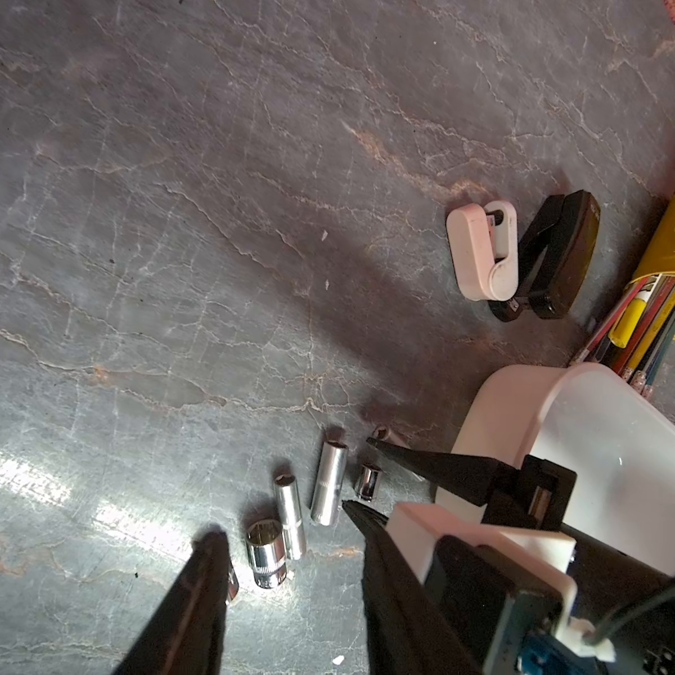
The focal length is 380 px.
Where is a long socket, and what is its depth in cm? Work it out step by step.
Pixel: (334, 451)
Edges: (321, 524), (338, 442)
Size in the image = √((338 − 321)² + (524 − 442)²) = 84 px
True size ≈ 5.5 cm
Distance from the camera = focal length × true size ÷ size in the image = 380 × 5.5 ÷ 84 = 24.9 cm
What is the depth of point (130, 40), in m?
0.195
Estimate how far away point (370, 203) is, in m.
0.254
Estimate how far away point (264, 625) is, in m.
0.251
